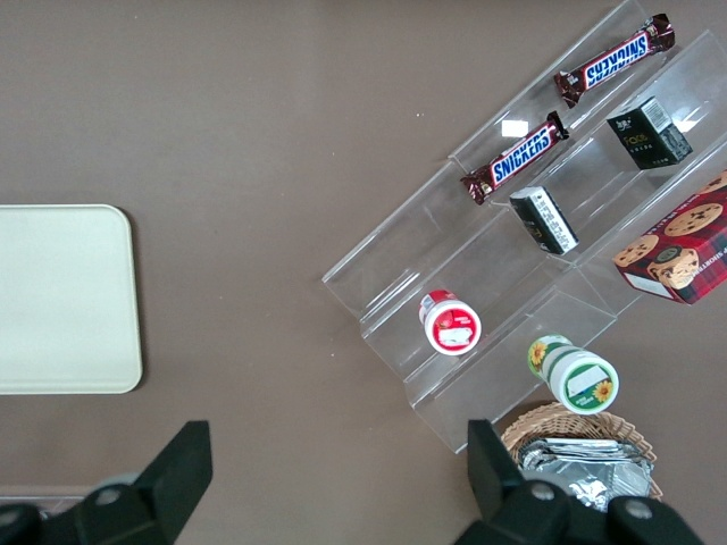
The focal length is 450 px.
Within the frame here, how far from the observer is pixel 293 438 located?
0.651 m

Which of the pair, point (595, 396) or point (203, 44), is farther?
point (203, 44)

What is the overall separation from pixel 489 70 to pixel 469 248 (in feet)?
0.740

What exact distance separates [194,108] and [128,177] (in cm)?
12.7

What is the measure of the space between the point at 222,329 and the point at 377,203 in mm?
277

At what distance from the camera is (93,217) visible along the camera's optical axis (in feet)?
1.979

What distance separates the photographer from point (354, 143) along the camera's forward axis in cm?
58.7

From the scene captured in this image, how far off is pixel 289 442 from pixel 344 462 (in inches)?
3.38

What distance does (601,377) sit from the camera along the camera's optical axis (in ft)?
1.227

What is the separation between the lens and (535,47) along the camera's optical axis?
570 mm

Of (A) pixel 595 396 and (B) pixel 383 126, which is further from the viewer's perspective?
(B) pixel 383 126

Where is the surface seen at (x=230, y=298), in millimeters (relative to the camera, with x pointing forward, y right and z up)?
(620, -193, -40)

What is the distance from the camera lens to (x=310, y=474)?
0.659 metres

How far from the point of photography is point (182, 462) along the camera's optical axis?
11.9 centimetres

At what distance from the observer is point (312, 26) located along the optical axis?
56.8 centimetres

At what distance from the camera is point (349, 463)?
0.655 meters

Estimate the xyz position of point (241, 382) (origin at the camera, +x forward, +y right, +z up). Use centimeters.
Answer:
(63.9, -18.3, -16.0)

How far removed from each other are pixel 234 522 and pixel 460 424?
0.382 metres

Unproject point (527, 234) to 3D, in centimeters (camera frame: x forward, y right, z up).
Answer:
(59.8, 20.8, 4.6)

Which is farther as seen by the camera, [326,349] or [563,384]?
[326,349]

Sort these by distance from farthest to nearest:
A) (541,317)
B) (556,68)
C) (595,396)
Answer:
(556,68), (541,317), (595,396)

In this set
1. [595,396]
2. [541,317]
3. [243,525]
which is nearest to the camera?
[595,396]

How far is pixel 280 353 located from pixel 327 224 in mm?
194
